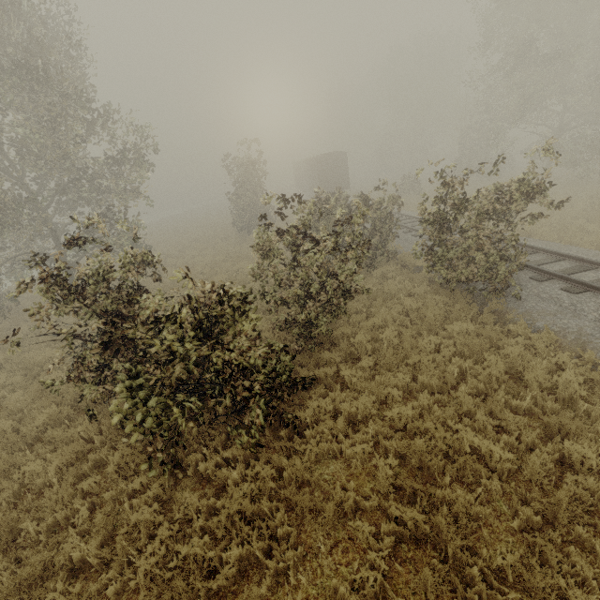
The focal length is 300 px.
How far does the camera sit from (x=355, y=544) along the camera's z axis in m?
4.40

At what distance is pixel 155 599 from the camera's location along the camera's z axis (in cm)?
420

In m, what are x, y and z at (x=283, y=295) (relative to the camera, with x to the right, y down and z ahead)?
(-0.44, -0.11, 8.00)

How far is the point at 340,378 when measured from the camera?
25.4 feet

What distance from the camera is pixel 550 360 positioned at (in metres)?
6.57

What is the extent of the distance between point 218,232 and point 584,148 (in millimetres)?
29801

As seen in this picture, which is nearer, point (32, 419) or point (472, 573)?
point (472, 573)

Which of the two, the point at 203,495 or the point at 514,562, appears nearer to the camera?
the point at 514,562

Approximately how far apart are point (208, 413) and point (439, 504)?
187 inches

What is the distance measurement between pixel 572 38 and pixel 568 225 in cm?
1798

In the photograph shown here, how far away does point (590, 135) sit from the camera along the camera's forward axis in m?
22.4

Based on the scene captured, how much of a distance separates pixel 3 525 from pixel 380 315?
9322mm

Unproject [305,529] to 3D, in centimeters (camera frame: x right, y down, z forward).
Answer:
(8, 359, 470)

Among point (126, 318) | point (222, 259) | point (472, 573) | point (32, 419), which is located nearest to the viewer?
point (472, 573)

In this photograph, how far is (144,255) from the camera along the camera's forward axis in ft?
20.1

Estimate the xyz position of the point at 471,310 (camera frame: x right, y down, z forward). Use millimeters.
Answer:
(5044, 318, 8844)

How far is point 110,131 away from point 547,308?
58.7 feet

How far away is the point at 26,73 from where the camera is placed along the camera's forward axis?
1009 centimetres

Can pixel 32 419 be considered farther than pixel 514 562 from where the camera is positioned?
Yes

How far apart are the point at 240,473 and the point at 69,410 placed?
5535mm

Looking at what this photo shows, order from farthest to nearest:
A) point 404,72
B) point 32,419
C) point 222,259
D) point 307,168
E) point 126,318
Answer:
point 404,72 > point 307,168 > point 222,259 > point 32,419 > point 126,318

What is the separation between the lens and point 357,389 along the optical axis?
6.93 meters
